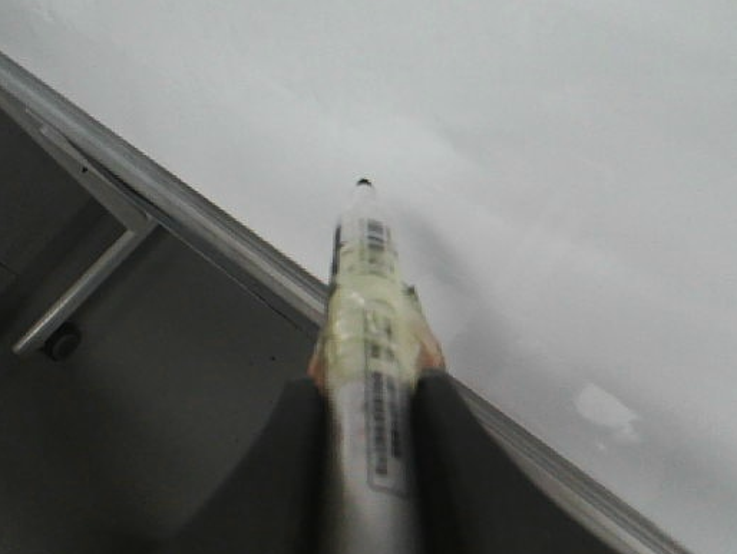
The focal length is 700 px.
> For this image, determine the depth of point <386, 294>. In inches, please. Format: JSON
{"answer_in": 5.2}
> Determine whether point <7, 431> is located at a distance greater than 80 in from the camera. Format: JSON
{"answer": false}
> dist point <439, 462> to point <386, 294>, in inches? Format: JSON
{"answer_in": 1.9}
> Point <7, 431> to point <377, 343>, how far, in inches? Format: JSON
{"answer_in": 50.0}
